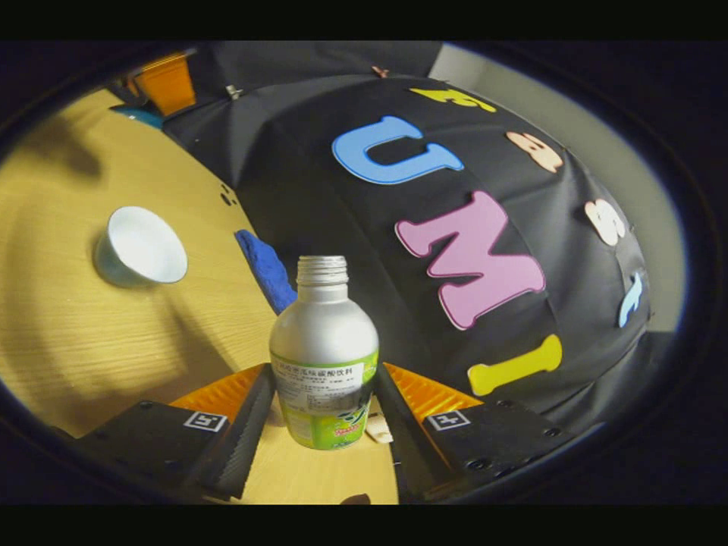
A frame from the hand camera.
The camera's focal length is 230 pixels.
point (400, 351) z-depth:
54 cm
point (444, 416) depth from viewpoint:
7 cm
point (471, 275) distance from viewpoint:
52 cm
